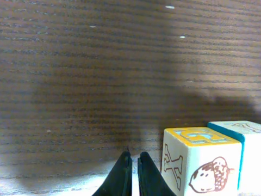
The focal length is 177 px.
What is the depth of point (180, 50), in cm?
10.4
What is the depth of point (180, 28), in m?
0.102
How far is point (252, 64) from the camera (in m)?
0.117
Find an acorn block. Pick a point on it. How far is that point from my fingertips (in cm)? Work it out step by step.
Where the fingertips would meet: at (133, 161), depth ≈ 9.5 cm
Acorn block: at (199, 164), depth ≈ 8.0 cm
Ahead = object depth − fingertip depth = 8.0 − 9.5 = -1.5 cm
Right of the fingertips ≈ 3.0 cm
Down from the fingertips ≈ -0.4 cm
Distance = √(ahead² + right² + down²) = √((-1.5)² + 3.0² + (-0.4)²) = 3.4 cm
